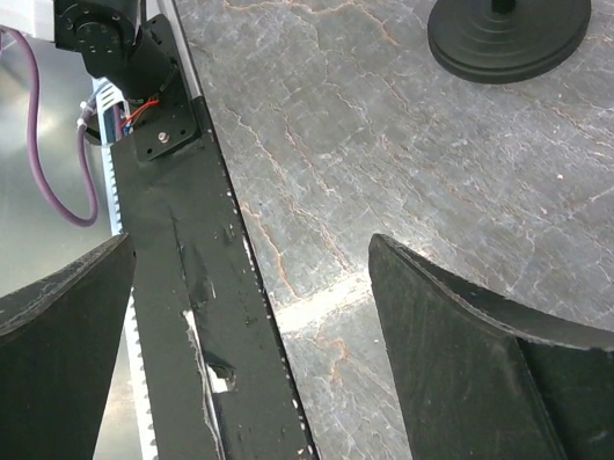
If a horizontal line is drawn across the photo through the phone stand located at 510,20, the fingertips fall below it.
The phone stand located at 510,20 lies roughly 30.5cm from the fingertips.
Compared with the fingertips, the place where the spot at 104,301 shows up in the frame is lower.
